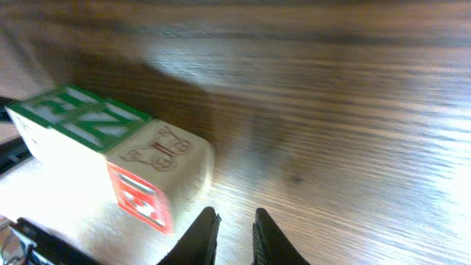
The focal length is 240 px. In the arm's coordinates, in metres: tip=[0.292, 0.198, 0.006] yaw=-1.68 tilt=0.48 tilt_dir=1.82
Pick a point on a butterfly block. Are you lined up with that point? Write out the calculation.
Butterfly block: pixel (160, 161)
Spot straight below the gripper: (249, 191)
Error right in the image ~ -0.029 m
Error up in the image ~ 0.022 m
Image right, in the arm's axes = (cos(yaw), sin(yaw)) = (cos(-1.68), sin(-1.68)) = (-0.109, -0.994)
Image up, in the arm's axes = (-sin(yaw), cos(yaw)) = (0.994, -0.109)
Move = error right * image right + error up * image up = -0.029 * (-0.109, -0.994) + 0.022 * (0.994, -0.109) = (0.025, 0.026) m
Target = tip + move = (0.292, 0.198) + (0.025, 0.026) = (0.317, 0.224) m
Length of the move = sqrt(0.025**2 + 0.026**2) = 0.036 m
Lined up (within 0.02 m)? 0.036 >= 0.02, so no
